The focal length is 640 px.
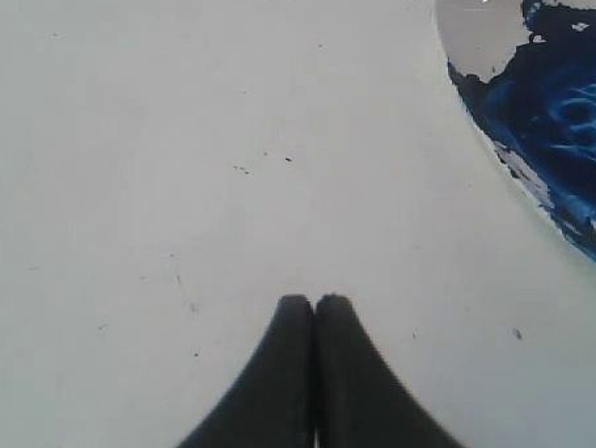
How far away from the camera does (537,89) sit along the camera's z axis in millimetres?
352

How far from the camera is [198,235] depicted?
28.9 cm

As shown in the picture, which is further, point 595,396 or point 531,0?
point 531,0

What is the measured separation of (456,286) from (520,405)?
0.053 m

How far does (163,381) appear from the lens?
0.245m

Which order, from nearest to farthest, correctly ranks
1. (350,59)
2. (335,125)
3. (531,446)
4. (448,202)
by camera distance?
(531,446)
(448,202)
(335,125)
(350,59)

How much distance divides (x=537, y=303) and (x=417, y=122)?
0.118m

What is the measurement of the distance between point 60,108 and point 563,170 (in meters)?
0.263

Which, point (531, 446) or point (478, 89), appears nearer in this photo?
point (531, 446)

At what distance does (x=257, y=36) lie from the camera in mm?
392

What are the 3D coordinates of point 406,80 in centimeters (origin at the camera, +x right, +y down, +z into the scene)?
(6.2, -8.2, 36.3)

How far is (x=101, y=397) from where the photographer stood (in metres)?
0.240

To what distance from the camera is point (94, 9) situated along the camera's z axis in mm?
411

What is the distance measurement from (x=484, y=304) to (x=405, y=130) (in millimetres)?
109

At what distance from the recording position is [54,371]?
0.247 meters

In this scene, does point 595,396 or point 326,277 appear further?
point 326,277

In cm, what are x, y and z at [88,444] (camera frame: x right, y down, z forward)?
(-7.2, 7.5, 23.0)

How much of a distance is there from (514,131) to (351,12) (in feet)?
0.464

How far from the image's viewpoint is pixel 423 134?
0.334 metres

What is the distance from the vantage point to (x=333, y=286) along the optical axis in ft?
0.891

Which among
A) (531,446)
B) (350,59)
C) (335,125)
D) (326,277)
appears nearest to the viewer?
(531,446)

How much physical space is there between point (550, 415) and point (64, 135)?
257 millimetres

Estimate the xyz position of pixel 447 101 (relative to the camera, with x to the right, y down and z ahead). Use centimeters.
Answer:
(8.3, -6.8, 35.2)
